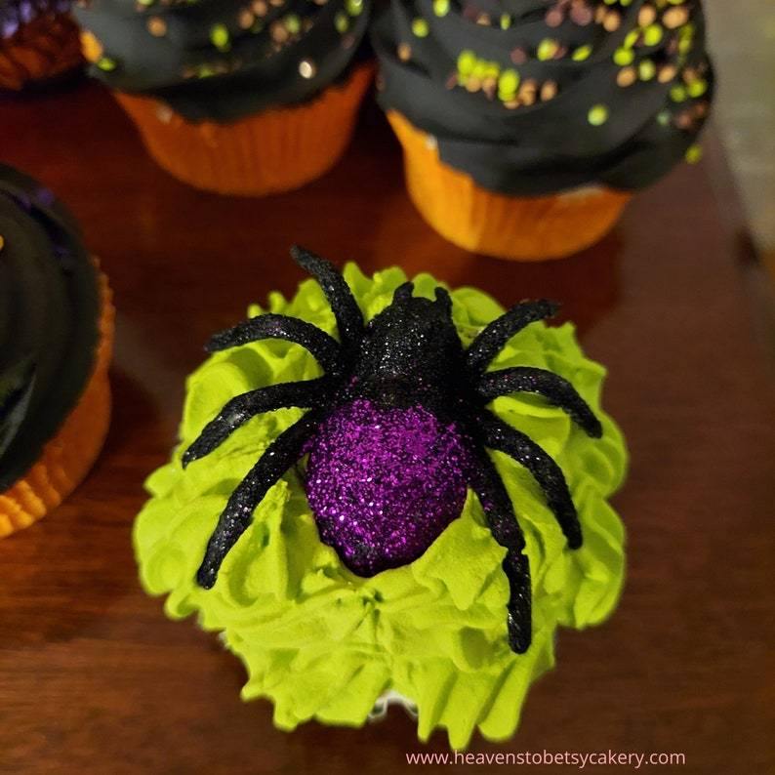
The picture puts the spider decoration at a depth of 20.7cm.
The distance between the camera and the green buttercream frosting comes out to 20.9cm.
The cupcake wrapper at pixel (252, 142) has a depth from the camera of 31.0cm.
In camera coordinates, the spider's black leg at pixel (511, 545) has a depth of 20.5cm.
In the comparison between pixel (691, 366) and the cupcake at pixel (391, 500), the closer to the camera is the cupcake at pixel (391, 500).
